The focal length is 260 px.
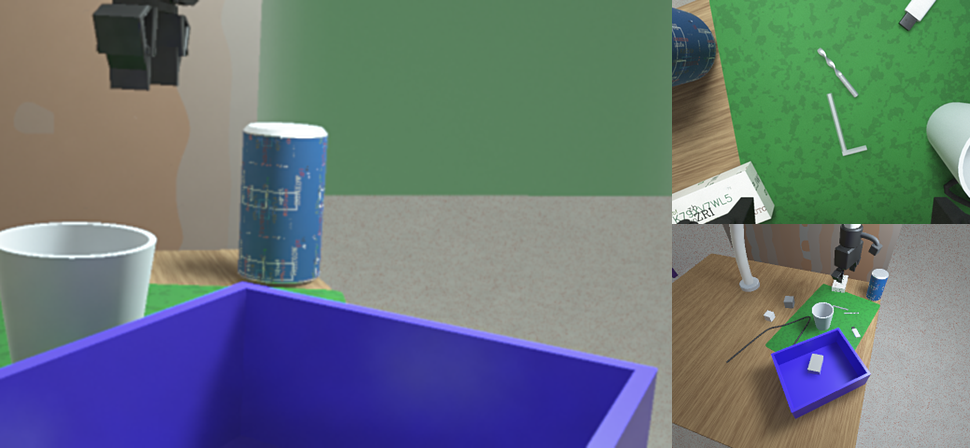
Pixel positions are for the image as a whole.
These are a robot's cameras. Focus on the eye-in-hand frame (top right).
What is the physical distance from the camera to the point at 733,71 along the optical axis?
0.25m

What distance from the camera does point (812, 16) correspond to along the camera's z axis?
0.797 ft

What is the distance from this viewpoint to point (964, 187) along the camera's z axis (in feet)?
0.64

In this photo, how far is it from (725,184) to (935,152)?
220 millimetres

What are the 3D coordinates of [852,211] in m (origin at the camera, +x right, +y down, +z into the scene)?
(0.036, 0.113, 0.294)

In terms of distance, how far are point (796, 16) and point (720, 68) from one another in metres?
0.09

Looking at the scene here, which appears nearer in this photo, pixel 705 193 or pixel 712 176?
pixel 705 193

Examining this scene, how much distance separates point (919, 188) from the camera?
28.8 centimetres

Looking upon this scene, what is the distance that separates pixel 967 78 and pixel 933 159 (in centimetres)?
9.0

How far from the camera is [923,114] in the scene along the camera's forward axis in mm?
268

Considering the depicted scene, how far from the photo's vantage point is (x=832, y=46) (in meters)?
0.25

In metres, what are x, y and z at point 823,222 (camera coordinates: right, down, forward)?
(0.003, 0.126, 0.297)

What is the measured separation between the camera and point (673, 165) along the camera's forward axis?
277 mm

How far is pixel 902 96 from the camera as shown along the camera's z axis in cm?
26.3

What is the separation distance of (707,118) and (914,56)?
0.716 ft
